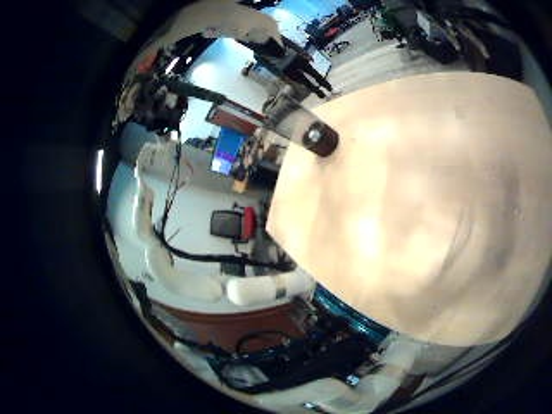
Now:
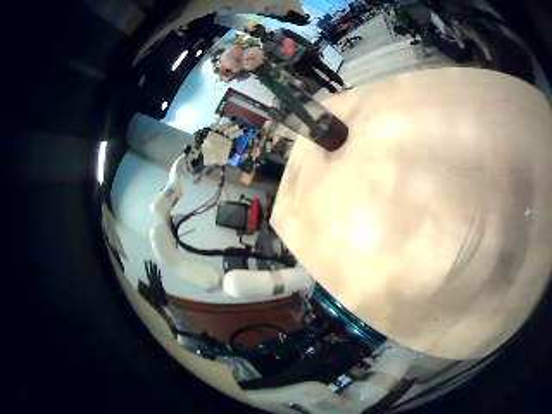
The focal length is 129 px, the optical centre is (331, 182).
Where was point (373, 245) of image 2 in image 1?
[369, 244]
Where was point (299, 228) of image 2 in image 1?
[296, 233]
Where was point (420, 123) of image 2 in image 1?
[406, 127]
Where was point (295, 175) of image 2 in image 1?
[289, 182]
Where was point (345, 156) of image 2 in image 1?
[337, 161]
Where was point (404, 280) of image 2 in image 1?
[401, 275]
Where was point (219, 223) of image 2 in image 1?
[213, 233]
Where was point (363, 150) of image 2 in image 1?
[354, 155]
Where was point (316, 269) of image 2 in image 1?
[317, 271]
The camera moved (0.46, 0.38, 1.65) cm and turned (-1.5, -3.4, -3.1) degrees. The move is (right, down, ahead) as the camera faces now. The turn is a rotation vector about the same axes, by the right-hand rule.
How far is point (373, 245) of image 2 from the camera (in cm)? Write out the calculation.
In image 1: (369, 244)
Lens distortion: too large to triangulate
Estimated depth ≈ 27.8 cm
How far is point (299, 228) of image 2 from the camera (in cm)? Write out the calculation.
In image 1: (296, 233)
Lens distortion: small
With the camera's turn undone = (296, 233) rotated by (1.5, 3.4, 3.1) degrees = (302, 227)
Shift in x = 302 - 299 = 3 px, too small to triangulate
Estimated depth ≈ 49.4 cm
